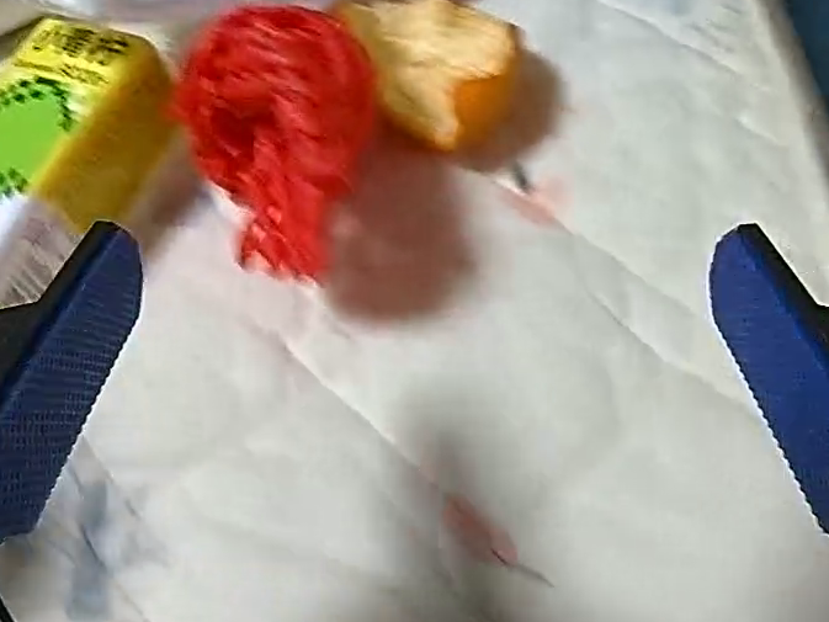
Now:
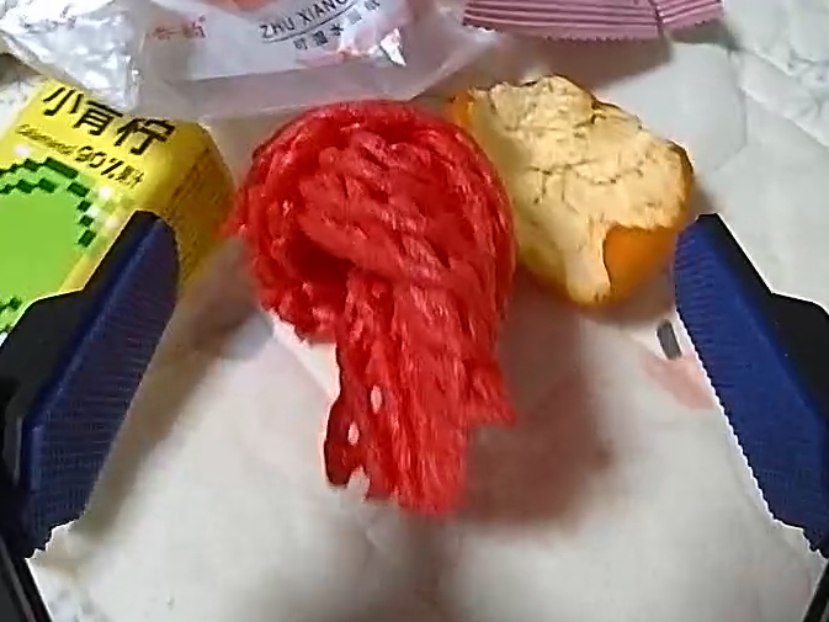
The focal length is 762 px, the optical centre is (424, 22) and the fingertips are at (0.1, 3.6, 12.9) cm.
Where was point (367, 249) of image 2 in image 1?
[266, 105]
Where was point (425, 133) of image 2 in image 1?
[308, 21]
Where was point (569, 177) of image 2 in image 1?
[438, 67]
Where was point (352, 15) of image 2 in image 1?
out of view
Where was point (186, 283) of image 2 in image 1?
[143, 168]
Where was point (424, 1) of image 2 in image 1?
out of view
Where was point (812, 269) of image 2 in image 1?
[636, 113]
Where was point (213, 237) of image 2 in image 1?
[162, 131]
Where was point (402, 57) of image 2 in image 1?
out of view
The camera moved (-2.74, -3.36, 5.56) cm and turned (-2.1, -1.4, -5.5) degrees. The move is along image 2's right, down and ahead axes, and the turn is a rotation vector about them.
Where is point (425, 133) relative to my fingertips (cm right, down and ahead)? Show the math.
In image 1: (308, 21)
Lens distortion: small
Without the rotation = (308, 21) rotated by (2.1, 1.4, 5.5) degrees = (329, -17)
Disparity in y = -17 - 133 = -150 px
Pixels from centre = -17 - 22 = -39 px
Depth = (focal length × move down - pixels from centre × move ahead) / disparity = (762 × (-3.36) - (-39) × 5.56) / (-150) = (-2560.32 - (-216.84)) / (-150) = -2343.48 / (-150) = 15.6 cm
Right of the camera = (x - centre x) × depth / focal length = (425 - 424) × 15.6 / 762 = 0.0 cm
Down from the camera = (y - centre y) × depth / focal length = (133 - 22) × 15.6 / 762 = 2.3 cm
From the fingertips = (right, down, depth) - fingertips = (0.0, 2.3, 15.6) - (0.1, 3.6, 12.9) = (-0.1, -1.3, 2.7) cm
Would closing now pinch that exact spot? no
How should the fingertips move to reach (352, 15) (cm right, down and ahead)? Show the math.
In image 1: out of view, so can't triangulate
Depth by eye ≈ 18.0 cm
Right of the camera = (x - centre x) × depth / focal length = (352 - 424) × 18.0 / 762 = -1.7 cm
Down from the camera = (y - centre y) × depth / focal length = (15 - 22) × 18.0 / 762 = -0.2 cm
From the fingertips = (right, down, depth) - fingertips = (-1.7, -0.2, 18.0) - (0.1, 3.6, 12.9) = (-1.8, -3.8, 5.1) cm
Would closing now pinch that exact spot? no
